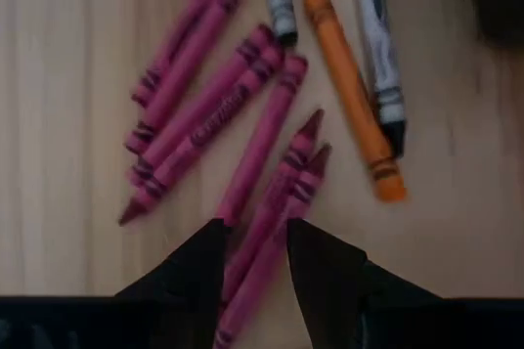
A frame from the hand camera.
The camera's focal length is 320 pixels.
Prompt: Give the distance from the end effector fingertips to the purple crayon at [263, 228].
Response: Roughly 5 mm.

